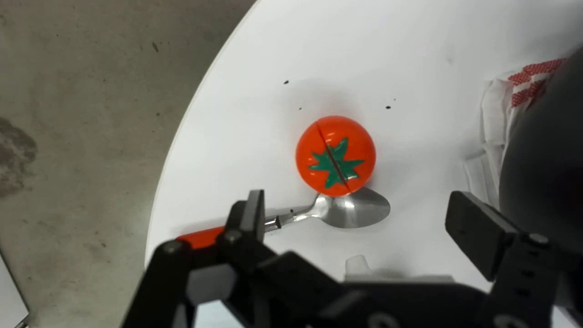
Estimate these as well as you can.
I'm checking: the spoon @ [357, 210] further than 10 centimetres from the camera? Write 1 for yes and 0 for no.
1
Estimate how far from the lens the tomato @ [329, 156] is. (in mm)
225 millimetres.
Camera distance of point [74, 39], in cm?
103.1 centimetres.
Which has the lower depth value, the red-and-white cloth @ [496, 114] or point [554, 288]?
Point [554, 288].
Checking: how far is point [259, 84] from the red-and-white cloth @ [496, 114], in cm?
17.7 centimetres.
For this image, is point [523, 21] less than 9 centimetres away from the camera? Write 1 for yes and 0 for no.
0
